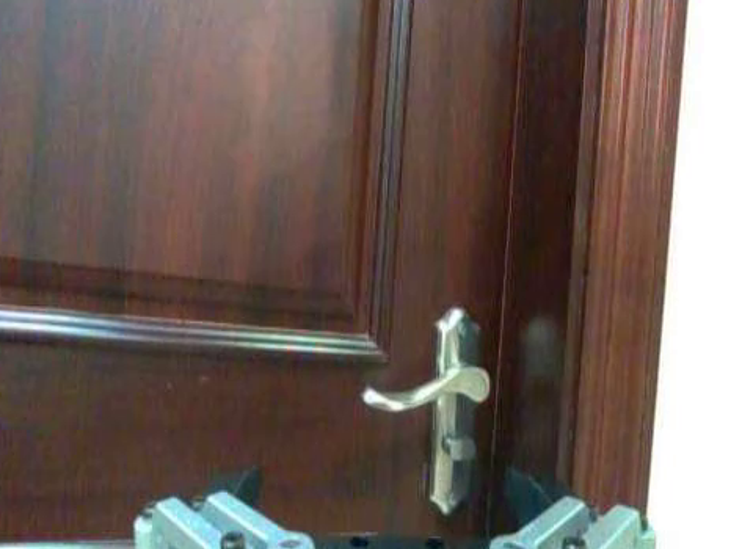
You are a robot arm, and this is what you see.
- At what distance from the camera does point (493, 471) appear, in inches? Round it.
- 19 in
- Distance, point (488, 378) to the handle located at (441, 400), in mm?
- 48 mm
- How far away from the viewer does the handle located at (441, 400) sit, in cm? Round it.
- 47 cm
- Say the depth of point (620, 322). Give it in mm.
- 404 mm
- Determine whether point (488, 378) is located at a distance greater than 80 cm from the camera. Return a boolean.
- false
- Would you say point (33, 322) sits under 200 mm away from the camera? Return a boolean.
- false
